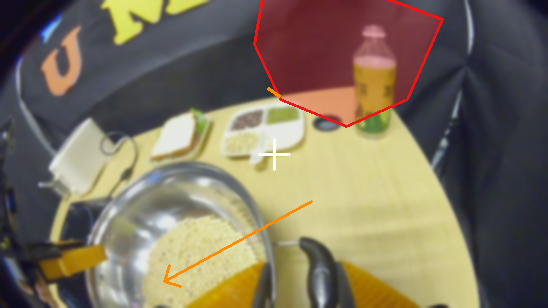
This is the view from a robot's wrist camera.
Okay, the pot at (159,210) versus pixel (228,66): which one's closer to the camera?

The pot at (159,210).

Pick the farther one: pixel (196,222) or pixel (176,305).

Pixel (196,222).

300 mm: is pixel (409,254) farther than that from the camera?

No.

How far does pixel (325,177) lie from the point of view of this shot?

298 mm.

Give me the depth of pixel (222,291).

91 mm.

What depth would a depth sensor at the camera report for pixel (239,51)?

548 mm.

